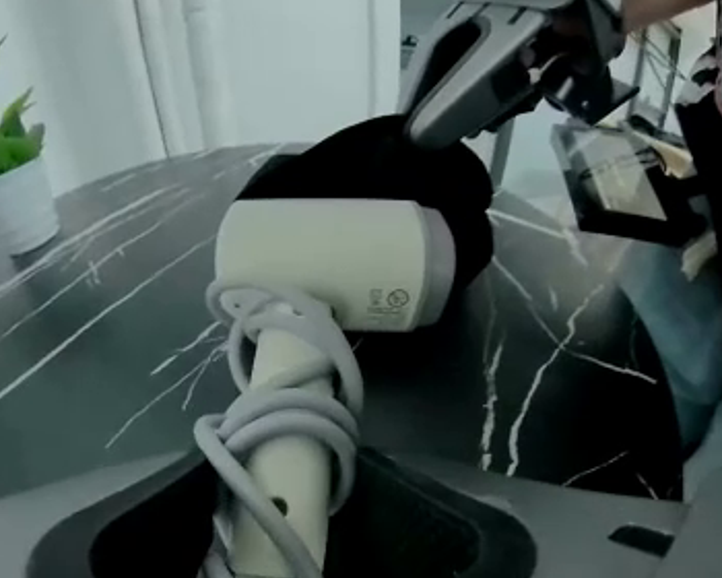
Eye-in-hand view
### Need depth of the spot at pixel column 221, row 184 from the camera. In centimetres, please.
Roughly 38.2 centimetres.

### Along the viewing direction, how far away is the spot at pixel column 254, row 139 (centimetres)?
Somewhere near 91.2 centimetres.

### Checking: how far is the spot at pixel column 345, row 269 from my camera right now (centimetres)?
It's 13.9 centimetres away.

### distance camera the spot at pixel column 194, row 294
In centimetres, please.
Estimated at 20.1 centimetres.

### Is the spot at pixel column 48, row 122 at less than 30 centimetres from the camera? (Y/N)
N

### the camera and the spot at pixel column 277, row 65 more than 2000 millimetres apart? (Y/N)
N

